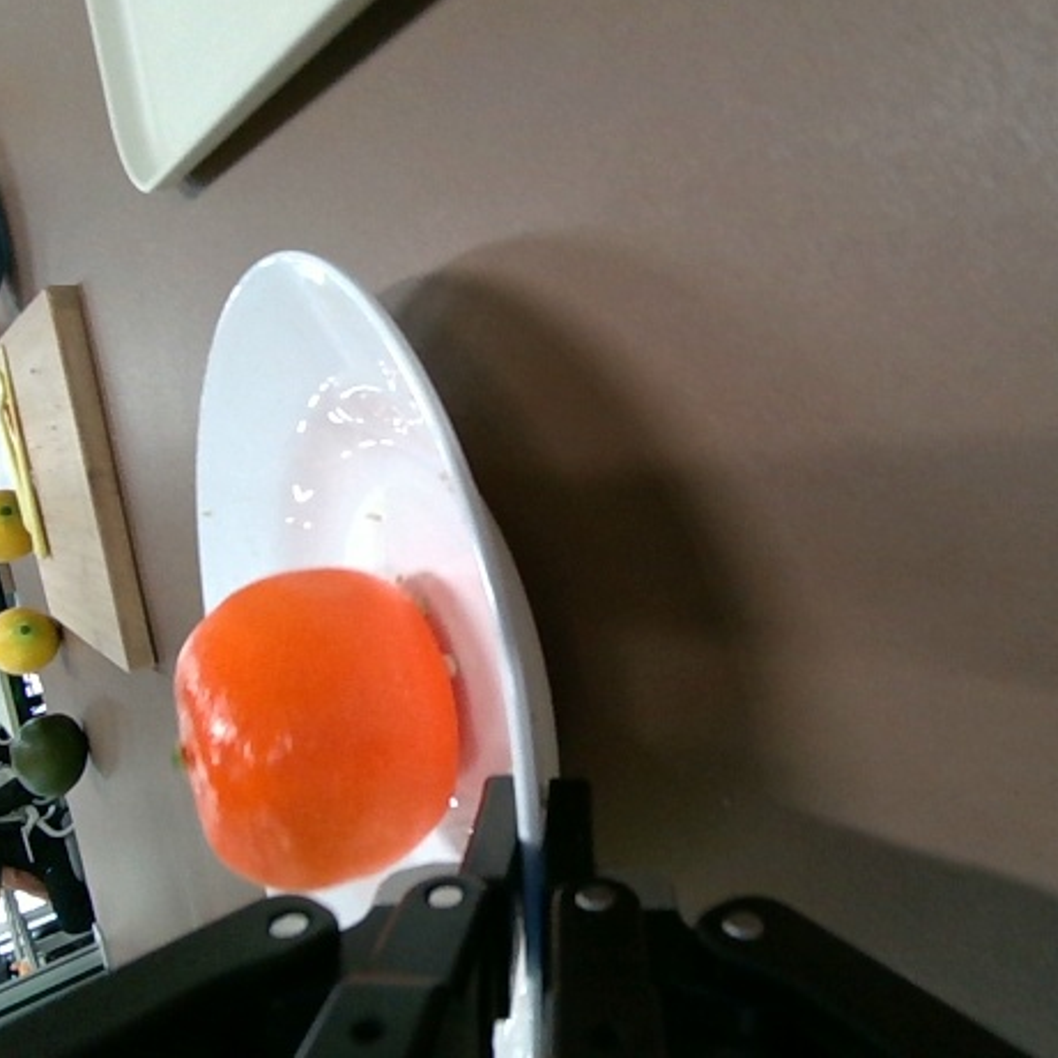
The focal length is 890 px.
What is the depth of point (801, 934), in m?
0.11
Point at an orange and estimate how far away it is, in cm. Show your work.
Position in the image: (313, 695)
Edges: (280, 573), (355, 874)
Apparent span = √((355 - 280)² + (874 - 573)²) = 310 px
Actual span ≈ 7.0 cm
Distance from the camera = focal length · actual span / apparent span = 890 · 7.0 / 310 = 20.1 cm
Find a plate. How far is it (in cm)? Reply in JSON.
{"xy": [330, 461], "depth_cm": 24.4}
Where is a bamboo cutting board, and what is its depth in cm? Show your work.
Position in the image: (88, 573)
Edges: (32, 300), (106, 656)
Apparent span = √((106 - 32)² + (656 - 300)²) = 364 px
Actual span ≈ 23.6 cm
Distance from the camera = focal length · actual span / apparent span = 890 · 23.6 / 364 = 57.7 cm
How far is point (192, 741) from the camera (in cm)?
19.3
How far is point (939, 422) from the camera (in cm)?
12.5
